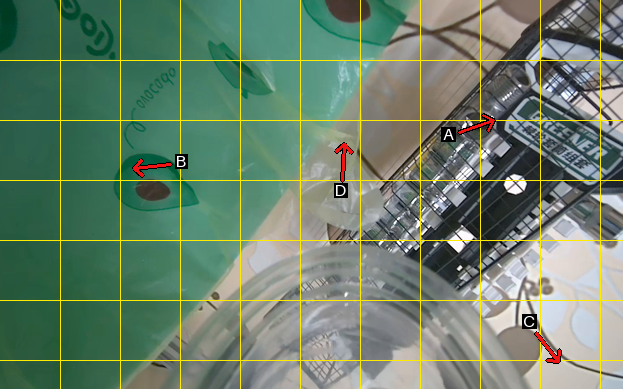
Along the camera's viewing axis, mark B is 16 centimeters out.
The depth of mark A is 18 centimeters.
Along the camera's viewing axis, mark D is 15 centimeters out.
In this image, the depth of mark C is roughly 37 centimeters.
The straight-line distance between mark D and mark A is 12 centimeters.
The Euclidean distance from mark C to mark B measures 59 centimeters.
